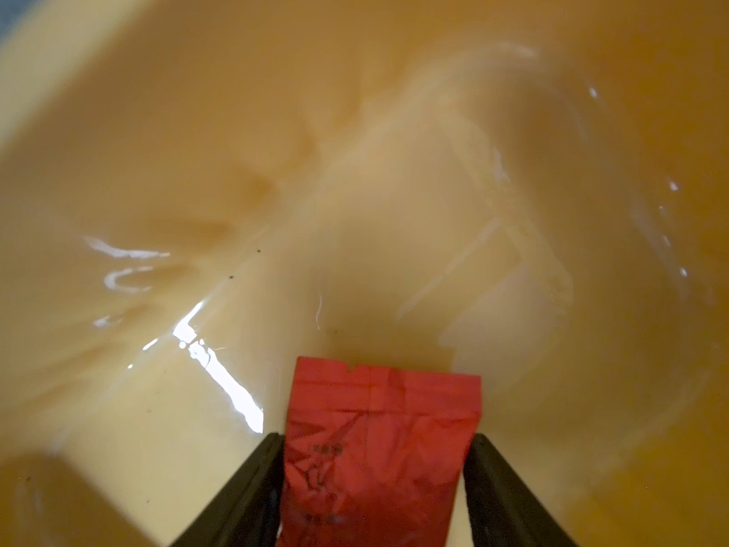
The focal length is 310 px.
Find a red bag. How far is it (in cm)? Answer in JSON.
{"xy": [380, 426], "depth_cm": 7.8}
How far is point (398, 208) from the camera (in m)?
0.091
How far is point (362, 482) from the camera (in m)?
0.077
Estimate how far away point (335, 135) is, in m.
0.084
